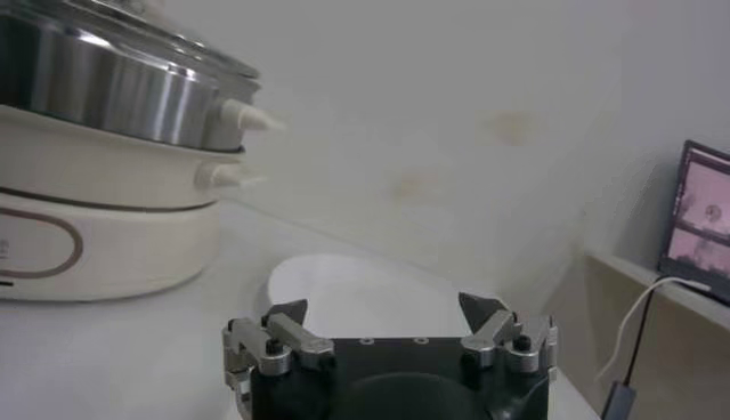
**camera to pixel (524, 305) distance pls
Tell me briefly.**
Maybe 79.9 centimeters.

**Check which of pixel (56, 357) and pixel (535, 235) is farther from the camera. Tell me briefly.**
The more distant is pixel (535, 235).

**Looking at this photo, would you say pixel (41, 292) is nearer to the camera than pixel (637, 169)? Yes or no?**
yes

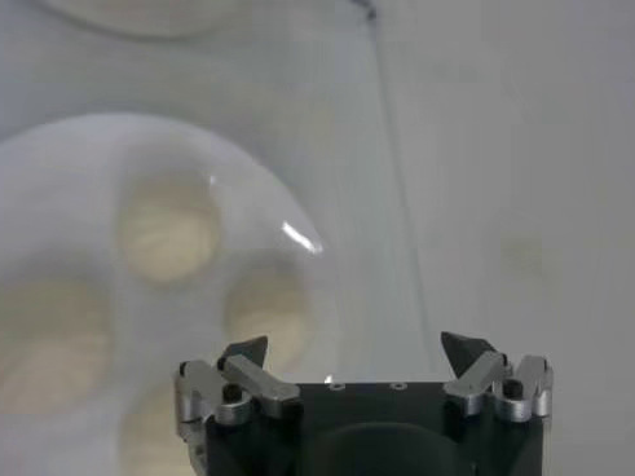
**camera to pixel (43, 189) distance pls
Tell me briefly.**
Maybe 28.4 centimeters.

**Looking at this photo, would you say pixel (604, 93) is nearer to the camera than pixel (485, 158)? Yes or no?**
yes

